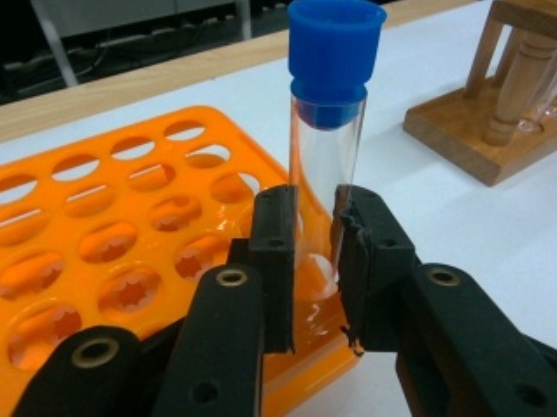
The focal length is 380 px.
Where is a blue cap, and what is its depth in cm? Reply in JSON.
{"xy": [333, 23], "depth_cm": 5.1}
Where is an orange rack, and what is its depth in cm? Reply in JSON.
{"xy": [69, 242], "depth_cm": 11.7}
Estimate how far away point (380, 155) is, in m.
0.23
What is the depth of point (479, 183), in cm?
20.7
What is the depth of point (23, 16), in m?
1.66
